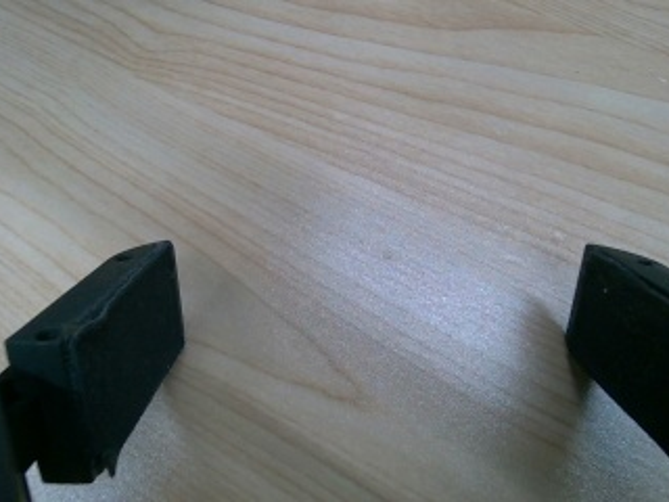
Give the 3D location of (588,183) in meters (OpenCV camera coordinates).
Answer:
(0.067, -0.018, 0.118)

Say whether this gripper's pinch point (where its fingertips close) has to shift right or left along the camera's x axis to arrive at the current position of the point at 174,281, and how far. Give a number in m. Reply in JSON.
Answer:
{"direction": "left", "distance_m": 0.040}

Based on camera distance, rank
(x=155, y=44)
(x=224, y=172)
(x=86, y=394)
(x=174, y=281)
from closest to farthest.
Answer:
(x=86, y=394)
(x=174, y=281)
(x=224, y=172)
(x=155, y=44)

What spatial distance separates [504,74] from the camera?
0.136m

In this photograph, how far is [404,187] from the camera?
0.118 meters

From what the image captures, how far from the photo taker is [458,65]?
137 millimetres

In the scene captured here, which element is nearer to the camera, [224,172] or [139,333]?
[139,333]

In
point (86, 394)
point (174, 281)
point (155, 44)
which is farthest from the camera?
point (155, 44)

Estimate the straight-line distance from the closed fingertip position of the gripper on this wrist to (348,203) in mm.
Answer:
20

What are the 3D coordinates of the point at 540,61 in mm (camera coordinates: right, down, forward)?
(63, -58, 138)

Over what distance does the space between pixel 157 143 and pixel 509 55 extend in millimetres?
108

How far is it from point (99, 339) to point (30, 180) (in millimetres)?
80

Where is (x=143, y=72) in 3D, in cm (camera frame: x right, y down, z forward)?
(-5.8, -5.4, 13.6)

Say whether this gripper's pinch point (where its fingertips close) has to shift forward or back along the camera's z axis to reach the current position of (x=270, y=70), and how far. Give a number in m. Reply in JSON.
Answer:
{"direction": "forward", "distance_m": 0.024}

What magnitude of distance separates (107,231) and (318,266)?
0.054m

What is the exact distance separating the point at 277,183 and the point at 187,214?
0.024 metres

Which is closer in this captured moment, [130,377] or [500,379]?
[130,377]

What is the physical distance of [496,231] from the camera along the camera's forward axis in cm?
11.2

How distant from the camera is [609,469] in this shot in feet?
0.292

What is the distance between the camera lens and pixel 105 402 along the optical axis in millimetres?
65

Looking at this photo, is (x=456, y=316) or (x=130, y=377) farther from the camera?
(x=456, y=316)

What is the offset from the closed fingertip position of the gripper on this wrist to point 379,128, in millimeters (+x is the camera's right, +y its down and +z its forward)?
(3, -40, 14)

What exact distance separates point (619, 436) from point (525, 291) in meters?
0.034

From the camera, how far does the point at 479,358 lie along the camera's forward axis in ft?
0.323

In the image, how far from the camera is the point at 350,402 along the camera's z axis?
0.311 feet

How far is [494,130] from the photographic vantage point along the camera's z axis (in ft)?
0.414

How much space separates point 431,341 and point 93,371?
0.067 metres
